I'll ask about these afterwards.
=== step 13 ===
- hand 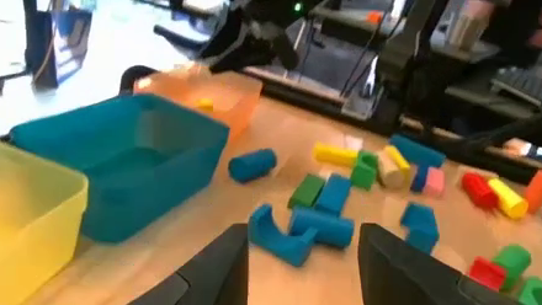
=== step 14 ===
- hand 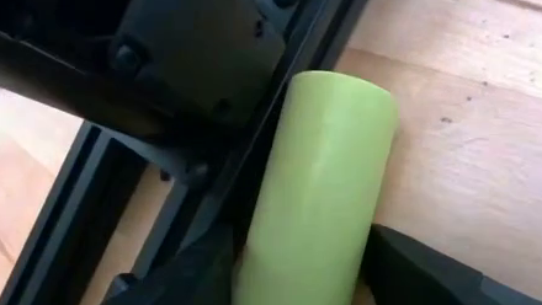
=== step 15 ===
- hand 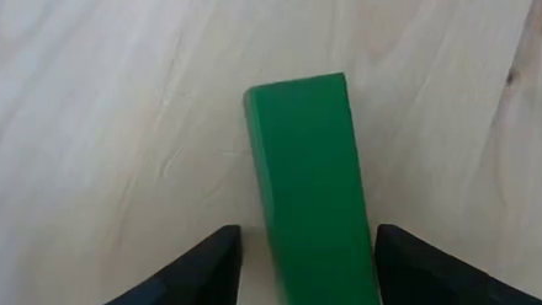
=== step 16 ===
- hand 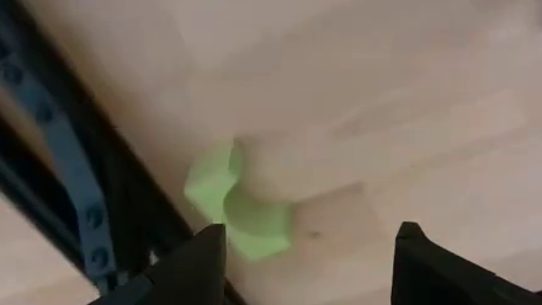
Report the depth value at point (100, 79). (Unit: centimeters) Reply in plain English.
Point (100, 79) sits about 19.8cm away.
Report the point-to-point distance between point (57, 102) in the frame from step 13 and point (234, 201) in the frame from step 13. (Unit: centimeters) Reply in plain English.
The distance is about 248.1cm.
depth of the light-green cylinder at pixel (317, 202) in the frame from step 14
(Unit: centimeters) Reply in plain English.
9.3cm, roughly.
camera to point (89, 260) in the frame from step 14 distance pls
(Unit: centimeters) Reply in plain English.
The depth is 14.6cm.
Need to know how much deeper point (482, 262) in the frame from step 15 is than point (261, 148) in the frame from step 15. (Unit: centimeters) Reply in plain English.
By about 2.8cm.
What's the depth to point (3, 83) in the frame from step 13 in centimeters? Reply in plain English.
About 249.7cm from the camera.
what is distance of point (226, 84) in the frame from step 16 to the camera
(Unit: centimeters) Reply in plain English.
It's roughly 19.9cm from the lens.
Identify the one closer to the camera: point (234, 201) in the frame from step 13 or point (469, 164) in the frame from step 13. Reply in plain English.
Point (234, 201) in the frame from step 13, by the look of it.
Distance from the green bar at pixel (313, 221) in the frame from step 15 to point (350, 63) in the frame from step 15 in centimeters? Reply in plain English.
Around 4.6cm, point to point.
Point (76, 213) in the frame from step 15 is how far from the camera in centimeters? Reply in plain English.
Point (76, 213) in the frame from step 15 sits about 9.9cm away.
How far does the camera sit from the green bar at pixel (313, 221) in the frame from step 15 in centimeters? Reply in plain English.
The green bar at pixel (313, 221) in the frame from step 15 sits about 9.6cm away.
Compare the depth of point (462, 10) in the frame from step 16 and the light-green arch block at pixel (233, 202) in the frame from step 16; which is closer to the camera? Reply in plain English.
Point (462, 10) in the frame from step 16 is closer.
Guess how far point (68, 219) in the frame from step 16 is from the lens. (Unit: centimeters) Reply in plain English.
Estimated at 22.0cm.
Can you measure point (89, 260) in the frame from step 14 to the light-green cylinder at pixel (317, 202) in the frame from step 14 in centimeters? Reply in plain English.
I get 10.0cm.
